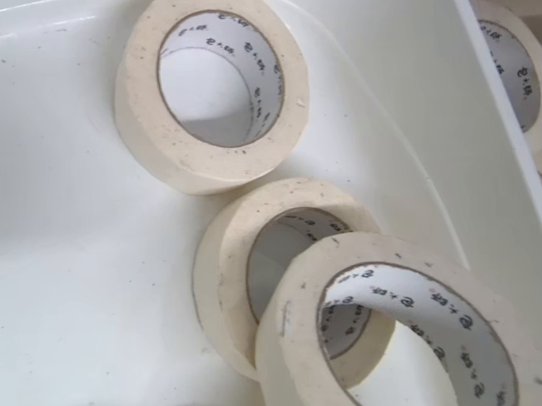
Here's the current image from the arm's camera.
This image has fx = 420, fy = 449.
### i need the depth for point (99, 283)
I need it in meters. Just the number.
0.217

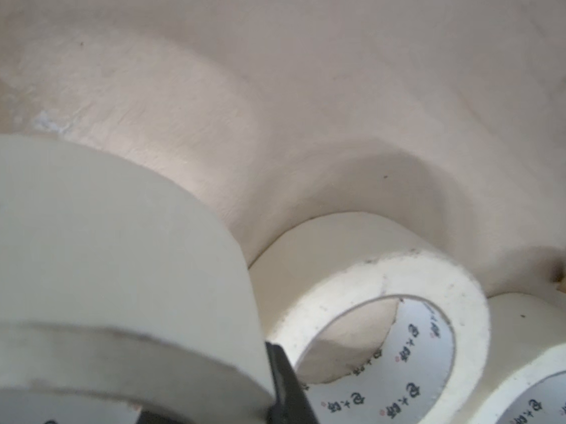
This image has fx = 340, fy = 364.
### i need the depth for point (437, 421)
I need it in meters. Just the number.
0.189

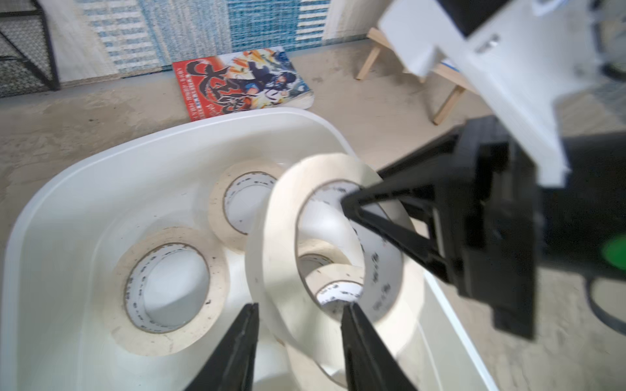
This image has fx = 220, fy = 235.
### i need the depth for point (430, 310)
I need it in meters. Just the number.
0.229

